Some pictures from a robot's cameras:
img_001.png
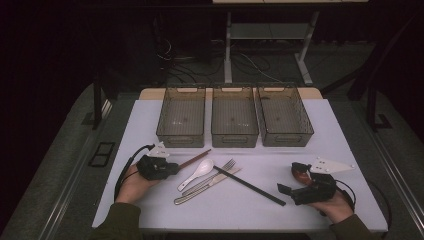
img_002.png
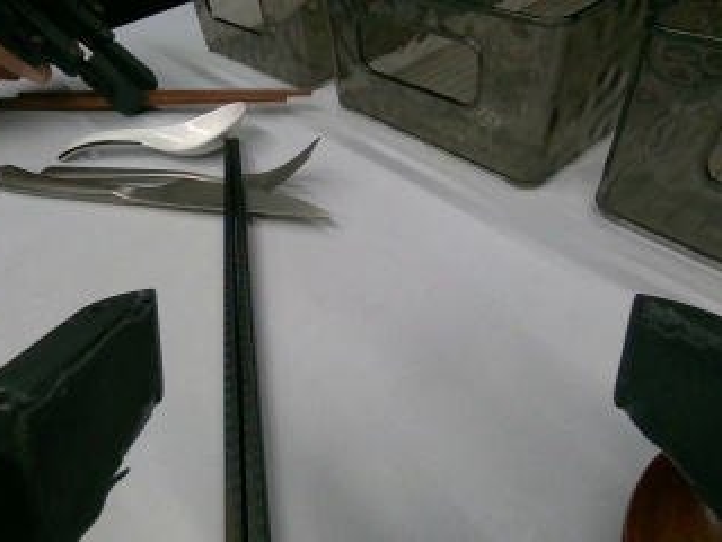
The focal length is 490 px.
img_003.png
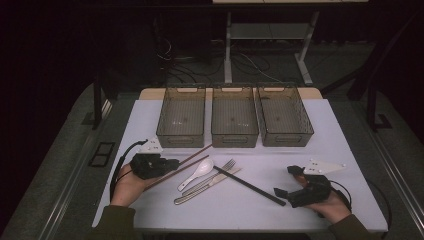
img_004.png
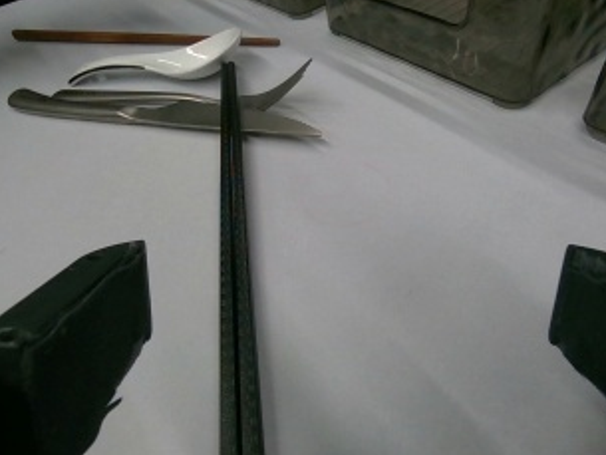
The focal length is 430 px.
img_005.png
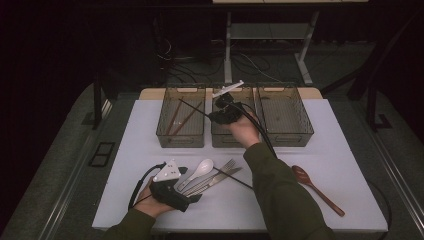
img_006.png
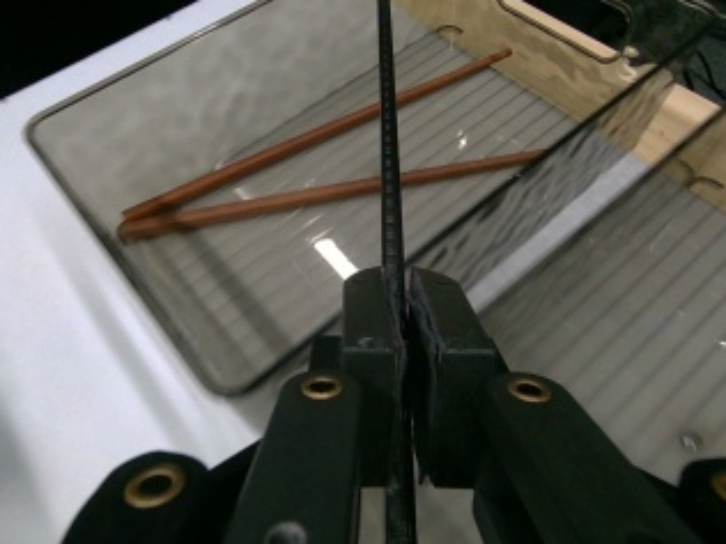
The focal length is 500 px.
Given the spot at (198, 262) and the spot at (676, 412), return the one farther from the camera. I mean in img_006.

the spot at (198, 262)

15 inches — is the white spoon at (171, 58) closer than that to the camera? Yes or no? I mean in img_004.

yes

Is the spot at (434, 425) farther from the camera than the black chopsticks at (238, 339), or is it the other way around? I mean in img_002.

the black chopsticks at (238, 339)

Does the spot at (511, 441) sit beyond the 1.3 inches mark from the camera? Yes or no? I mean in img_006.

yes

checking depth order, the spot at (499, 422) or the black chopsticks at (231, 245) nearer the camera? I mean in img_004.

the spot at (499, 422)

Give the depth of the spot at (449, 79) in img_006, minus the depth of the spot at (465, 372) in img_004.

6.8 inches

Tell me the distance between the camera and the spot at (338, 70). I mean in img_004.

approx. 10.2 inches

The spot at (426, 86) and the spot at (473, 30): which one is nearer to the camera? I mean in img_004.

the spot at (473, 30)

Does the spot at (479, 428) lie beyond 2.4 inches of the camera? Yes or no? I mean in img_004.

yes

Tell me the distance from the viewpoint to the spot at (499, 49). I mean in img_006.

approx. 12.4 inches

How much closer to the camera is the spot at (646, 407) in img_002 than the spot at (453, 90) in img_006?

8.6 inches

